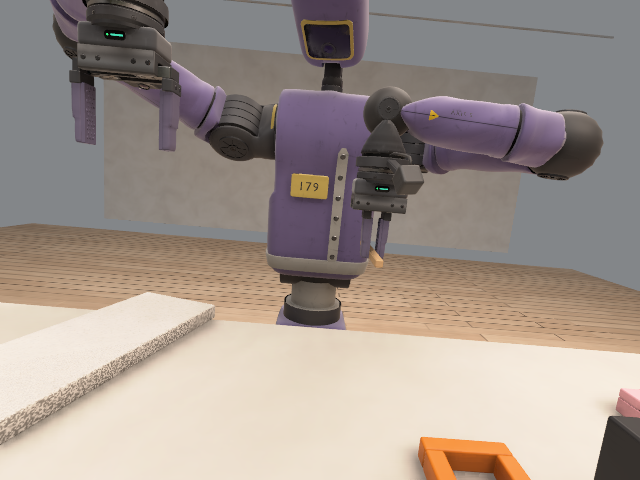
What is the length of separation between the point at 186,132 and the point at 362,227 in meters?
6.79

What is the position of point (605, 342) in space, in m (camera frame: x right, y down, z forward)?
(2.135, 0.766, 2.632)

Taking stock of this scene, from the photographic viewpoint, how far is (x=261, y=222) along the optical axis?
673.6 centimetres

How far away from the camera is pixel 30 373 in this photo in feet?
1.02

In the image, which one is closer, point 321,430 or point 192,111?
point 321,430

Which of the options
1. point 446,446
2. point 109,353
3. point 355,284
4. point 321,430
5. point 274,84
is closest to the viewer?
point 446,446

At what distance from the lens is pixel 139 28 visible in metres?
0.31

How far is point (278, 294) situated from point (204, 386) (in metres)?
2.76

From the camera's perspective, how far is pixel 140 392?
329 mm

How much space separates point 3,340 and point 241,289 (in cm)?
276.2

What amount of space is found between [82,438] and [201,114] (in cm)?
46.2

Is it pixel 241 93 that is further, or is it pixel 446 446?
pixel 241 93

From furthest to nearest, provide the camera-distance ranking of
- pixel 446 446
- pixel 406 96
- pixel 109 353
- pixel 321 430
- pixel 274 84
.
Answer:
pixel 274 84
pixel 406 96
pixel 109 353
pixel 321 430
pixel 446 446

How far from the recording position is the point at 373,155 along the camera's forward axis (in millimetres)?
439

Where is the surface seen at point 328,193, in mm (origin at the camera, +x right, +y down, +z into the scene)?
(15, -81, 612)

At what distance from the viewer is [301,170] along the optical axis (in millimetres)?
600

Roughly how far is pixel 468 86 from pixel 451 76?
14.25 inches

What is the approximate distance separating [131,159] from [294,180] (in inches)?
276.05

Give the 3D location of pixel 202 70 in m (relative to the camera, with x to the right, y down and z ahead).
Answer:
(-2.107, -3.040, 6.312)

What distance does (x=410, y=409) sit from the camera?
340 millimetres

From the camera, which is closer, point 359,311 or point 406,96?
point 406,96

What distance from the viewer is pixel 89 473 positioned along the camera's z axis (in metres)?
0.24

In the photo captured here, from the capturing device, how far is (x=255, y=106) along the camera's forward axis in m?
0.61
